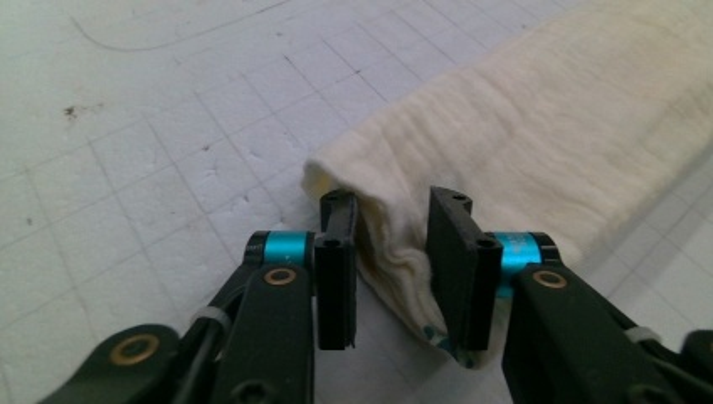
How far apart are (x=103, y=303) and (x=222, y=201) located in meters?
0.04

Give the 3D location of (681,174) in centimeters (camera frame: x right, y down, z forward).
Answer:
(12.2, -1.0, 13.5)

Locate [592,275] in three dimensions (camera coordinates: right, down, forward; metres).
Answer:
(0.071, 0.022, 0.109)

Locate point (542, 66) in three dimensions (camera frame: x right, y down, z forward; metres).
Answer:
(0.076, -0.054, 0.147)

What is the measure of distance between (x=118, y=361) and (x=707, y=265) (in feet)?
0.53

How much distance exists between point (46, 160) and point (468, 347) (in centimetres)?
13.8

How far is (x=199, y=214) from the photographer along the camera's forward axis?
0.11 meters

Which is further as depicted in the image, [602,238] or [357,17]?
[357,17]

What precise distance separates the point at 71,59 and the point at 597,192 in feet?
0.64

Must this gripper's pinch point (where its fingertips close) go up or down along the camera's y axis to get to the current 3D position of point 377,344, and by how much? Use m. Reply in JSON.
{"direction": "down", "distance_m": 0.031}

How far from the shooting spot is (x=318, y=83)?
143mm

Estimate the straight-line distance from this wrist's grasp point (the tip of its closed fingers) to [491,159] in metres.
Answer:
0.04

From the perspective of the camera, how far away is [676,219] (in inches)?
4.88

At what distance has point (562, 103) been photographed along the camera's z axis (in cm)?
13.4

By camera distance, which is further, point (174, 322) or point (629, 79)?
point (629, 79)

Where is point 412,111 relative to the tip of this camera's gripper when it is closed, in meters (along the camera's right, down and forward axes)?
(0.008, -0.035, 0.006)

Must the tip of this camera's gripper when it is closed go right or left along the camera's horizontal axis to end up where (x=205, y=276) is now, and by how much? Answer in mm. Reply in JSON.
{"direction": "left", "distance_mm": 52}

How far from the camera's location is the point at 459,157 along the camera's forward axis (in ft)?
0.36

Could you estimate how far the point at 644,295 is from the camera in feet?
0.36

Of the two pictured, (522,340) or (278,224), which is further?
(278,224)

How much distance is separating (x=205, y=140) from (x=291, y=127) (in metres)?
0.03

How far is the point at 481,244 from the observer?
0.238 ft

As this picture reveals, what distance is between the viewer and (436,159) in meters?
0.11

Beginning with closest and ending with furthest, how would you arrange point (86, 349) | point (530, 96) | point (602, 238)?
point (86, 349), point (602, 238), point (530, 96)

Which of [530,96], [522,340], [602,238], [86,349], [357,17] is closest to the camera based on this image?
[522,340]

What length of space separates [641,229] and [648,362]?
0.09 metres

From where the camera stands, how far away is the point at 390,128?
111 millimetres
